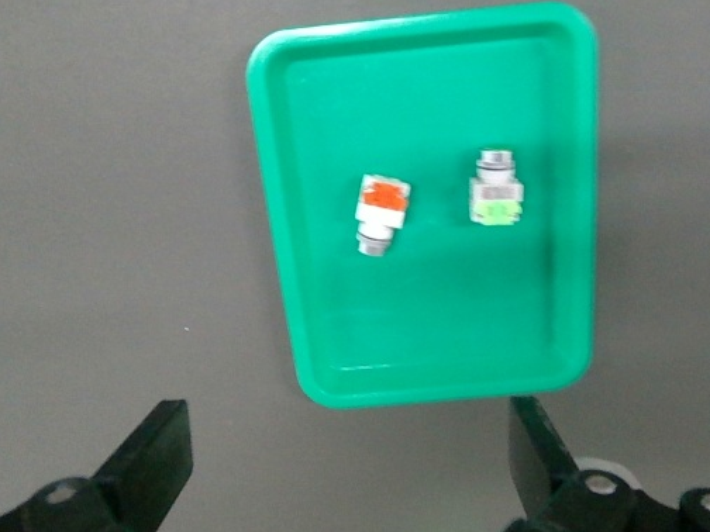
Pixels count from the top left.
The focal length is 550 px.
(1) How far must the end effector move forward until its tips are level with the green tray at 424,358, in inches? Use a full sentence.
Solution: The approach depth from the fingertips to the green tray at 424,358 is about 13.6 in.
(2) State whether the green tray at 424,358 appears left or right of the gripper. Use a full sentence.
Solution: The lateral correction needed for the green tray at 424,358 is to the right.
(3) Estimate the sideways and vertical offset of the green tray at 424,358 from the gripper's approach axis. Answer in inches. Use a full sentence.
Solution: The in-plane displacement from the gripper axis to the green tray at 424,358 amounts to 1.8 in to the right and 3.6 in down.
